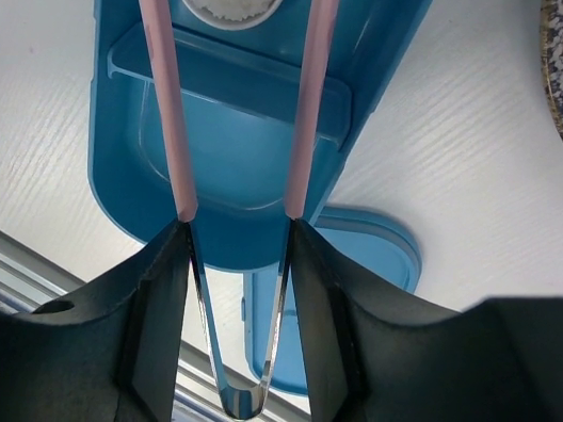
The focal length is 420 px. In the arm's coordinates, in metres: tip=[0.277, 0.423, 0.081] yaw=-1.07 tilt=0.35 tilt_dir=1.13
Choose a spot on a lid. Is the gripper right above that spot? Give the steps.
Lid: at (369, 238)
Spot straight below the gripper: (269, 135)
Error right in the image: about 0.055 m
Error up in the image: about -0.053 m
Image right, in the arm's axes = (cos(yaw), sin(yaw)) = (cos(-1.07), sin(-1.07)) = (0.480, -0.877)
Image up, in the arm's axes = (-sin(yaw), cos(yaw)) = (0.877, 0.480)
Move = error right * image right + error up * image up = 0.055 * (0.480, -0.877) + (-0.053) * (0.877, 0.480) = (-0.020, -0.074) m
New position = tip + move = (0.277, 0.423) + (-0.020, -0.074) = (0.257, 0.349) m
Distance to move = sqrt((-0.020)^2 + (-0.074)^2) = 0.077 m
Lined up (within 0.02 m)? 0.077 >= 0.02, so no
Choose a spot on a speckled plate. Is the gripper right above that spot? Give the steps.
Speckled plate: at (561, 19)
Spot straight below the gripper: (269, 135)
Error right in the image: about 0.098 m
Error up in the image: about 0.065 m
Image right, in the arm's axes = (cos(yaw), sin(yaw)) = (cos(-1.07), sin(-1.07)) = (0.480, -0.877)
Image up, in the arm's axes = (-sin(yaw), cos(yaw)) = (0.877, 0.480)
Move = error right * image right + error up * image up = 0.098 * (0.480, -0.877) + 0.065 * (0.877, 0.480) = (0.104, -0.055) m
New position = tip + move = (0.277, 0.423) + (0.104, -0.055) = (0.381, 0.368) m
Distance to move = sqrt(0.104^2 + (-0.055)^2) = 0.118 m
Lined up (within 0.02 m)? 0.118 >= 0.02, so no
